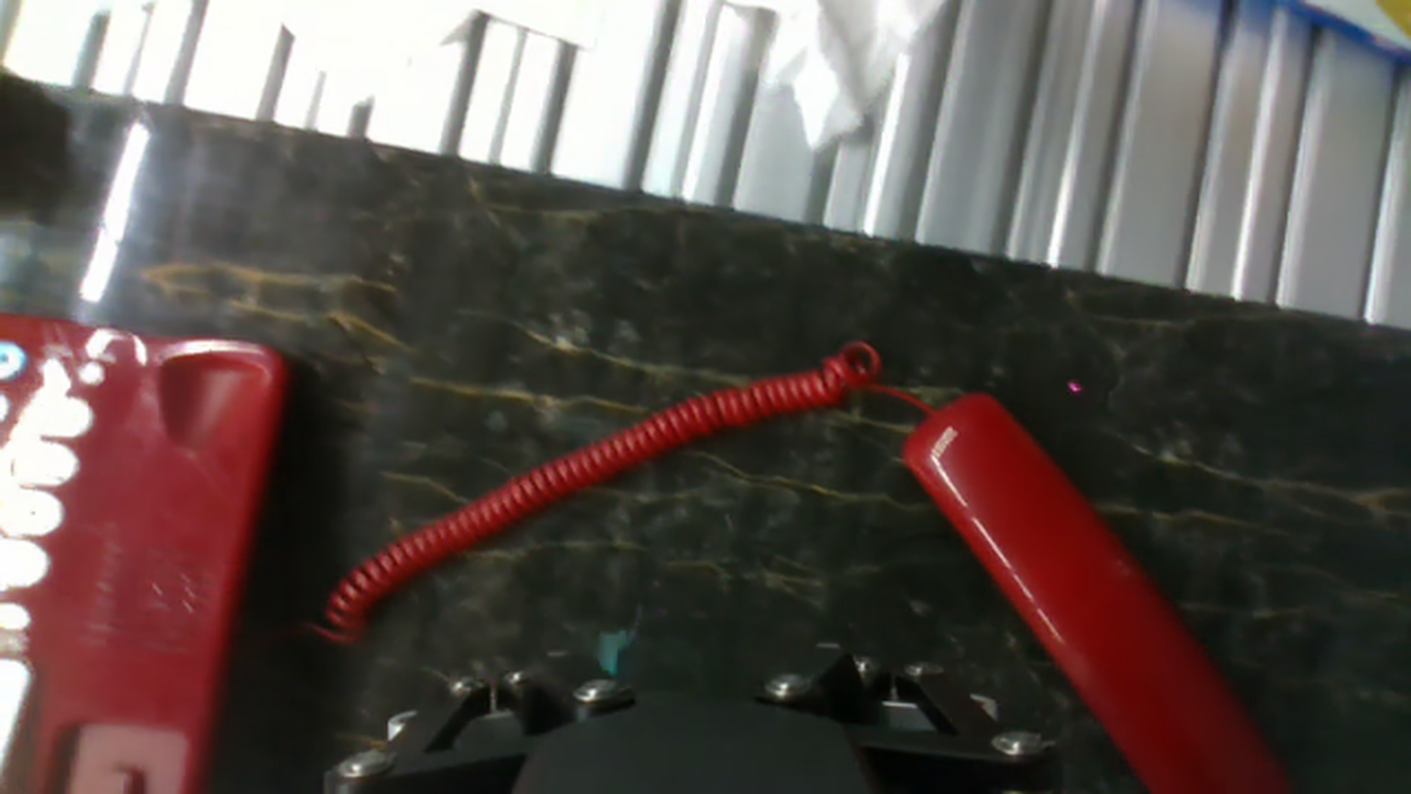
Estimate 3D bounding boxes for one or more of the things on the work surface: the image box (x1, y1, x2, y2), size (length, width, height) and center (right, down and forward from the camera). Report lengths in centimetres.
- red coiled cord: [315, 342, 928, 642], [25.1, 3.6, 2.1], [-3.8, 3.5, 40.6] cm

